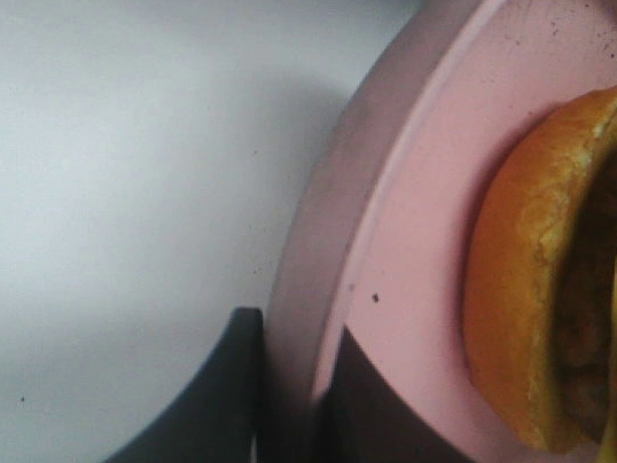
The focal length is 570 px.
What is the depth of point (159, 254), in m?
0.198
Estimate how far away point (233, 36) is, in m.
0.216
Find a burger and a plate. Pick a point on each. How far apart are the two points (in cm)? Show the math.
Burger: pixel (535, 273), depth ≈ 13.5 cm
Plate: pixel (420, 180), depth ≈ 13.3 cm
Gap across the image ≈ 3.4 cm
Depth gap = 13.5 - 13.3 = 0.2 cm
Total distance = √(gap across the image² + depth gap²) = √(3.4² + 0.2²) = 3.4 cm
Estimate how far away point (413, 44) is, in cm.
9.6
